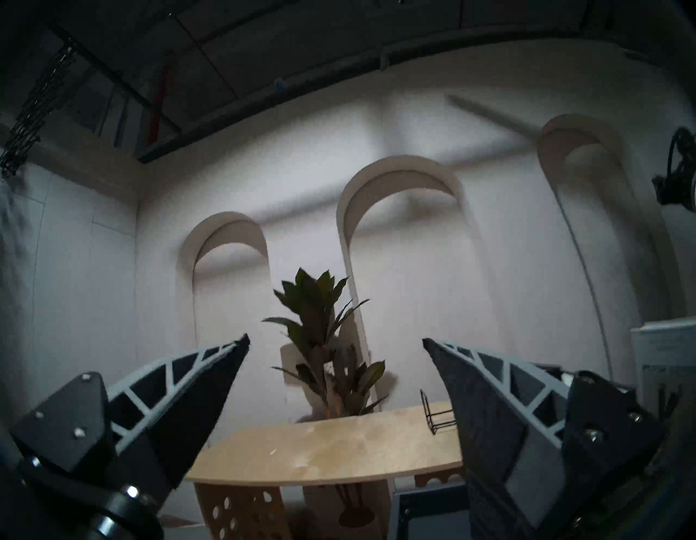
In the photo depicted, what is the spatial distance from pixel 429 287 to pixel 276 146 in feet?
4.820

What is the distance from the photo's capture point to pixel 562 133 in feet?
5.198

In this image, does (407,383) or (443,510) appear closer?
(443,510)

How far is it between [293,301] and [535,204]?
1.442m

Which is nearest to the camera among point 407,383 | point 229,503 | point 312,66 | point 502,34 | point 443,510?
point 443,510

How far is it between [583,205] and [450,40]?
155.0 cm

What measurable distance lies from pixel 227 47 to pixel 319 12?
3.993 feet

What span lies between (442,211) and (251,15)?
3.197 m

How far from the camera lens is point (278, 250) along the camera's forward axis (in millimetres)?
1702

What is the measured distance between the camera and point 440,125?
5.318 ft

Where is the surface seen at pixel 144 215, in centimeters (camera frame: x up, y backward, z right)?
(45.9, -208.7, -170.8)

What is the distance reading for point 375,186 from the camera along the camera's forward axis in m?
1.837

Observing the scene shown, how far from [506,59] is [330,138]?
1.446 m

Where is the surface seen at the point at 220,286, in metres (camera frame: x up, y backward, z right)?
(-0.137, -1.968, -0.931)

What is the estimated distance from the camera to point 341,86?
1.881 metres

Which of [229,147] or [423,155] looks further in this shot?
[229,147]

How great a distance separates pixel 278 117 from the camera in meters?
1.955

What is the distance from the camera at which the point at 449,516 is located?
0.347 meters

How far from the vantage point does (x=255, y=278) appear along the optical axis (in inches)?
74.99

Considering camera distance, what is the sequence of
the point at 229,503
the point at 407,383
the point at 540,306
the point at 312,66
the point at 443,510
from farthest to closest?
the point at 312,66, the point at 407,383, the point at 540,306, the point at 229,503, the point at 443,510

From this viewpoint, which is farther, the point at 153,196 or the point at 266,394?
the point at 153,196

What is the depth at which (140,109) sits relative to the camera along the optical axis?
2.956m

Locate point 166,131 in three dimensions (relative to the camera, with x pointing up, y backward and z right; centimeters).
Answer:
(182.3, -314.1, -233.3)
